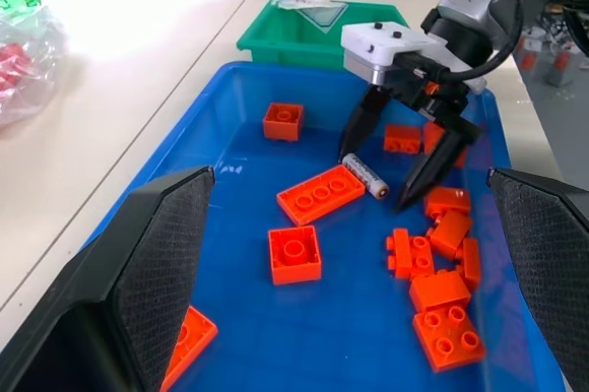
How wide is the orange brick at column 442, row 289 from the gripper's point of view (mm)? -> About 20 mm.
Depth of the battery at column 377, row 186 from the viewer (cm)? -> That's 30.2 cm.
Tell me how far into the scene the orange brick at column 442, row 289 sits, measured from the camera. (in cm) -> Roughly 23.9 cm from the viewpoint.
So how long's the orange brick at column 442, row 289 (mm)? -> Roughly 33 mm at its longest.
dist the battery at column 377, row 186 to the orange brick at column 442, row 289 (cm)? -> Straight line: 8.9 cm.
